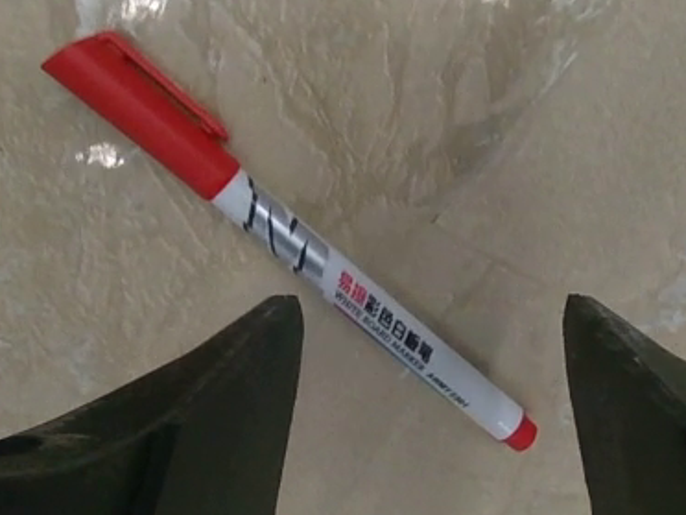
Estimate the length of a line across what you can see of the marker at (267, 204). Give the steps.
Real size: about 14.0 cm
Edge pixels: (72, 44), (534, 423)
Size in the image = sqrt((534 - 72)^2 + (423 - 44)^2) = 598 px
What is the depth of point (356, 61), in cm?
15.6
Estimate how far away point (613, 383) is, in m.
0.11
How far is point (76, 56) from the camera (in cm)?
14.1
